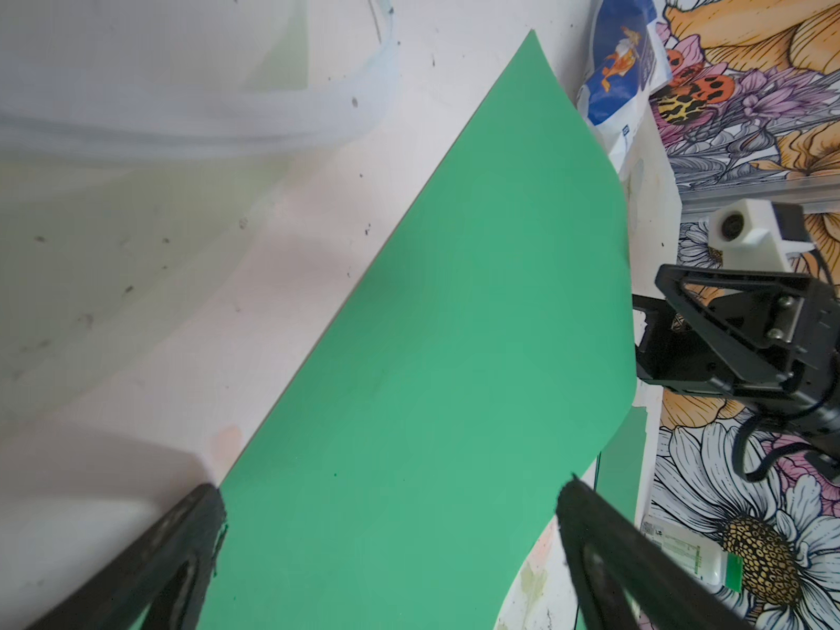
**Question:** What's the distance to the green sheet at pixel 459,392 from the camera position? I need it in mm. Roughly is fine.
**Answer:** 173 mm

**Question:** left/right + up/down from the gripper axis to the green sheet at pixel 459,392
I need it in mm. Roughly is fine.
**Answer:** 32 mm right and 25 mm down

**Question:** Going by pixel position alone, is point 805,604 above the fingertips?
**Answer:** no

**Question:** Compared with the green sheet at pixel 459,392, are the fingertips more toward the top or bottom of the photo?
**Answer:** bottom

